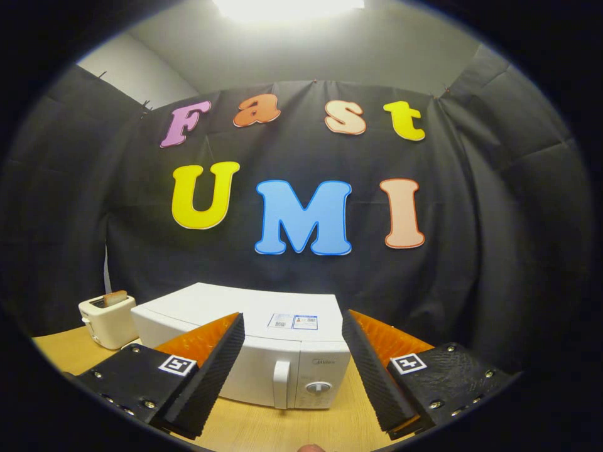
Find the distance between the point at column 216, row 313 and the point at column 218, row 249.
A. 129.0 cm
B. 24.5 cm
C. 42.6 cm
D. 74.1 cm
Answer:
C
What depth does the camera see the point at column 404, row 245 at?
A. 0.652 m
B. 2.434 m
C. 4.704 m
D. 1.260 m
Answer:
A
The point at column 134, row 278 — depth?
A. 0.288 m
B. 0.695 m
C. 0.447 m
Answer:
B
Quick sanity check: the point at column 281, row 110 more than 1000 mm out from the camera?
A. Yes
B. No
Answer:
B
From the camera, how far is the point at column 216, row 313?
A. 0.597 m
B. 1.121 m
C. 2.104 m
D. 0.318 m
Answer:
D
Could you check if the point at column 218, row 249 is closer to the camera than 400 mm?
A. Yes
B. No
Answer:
B
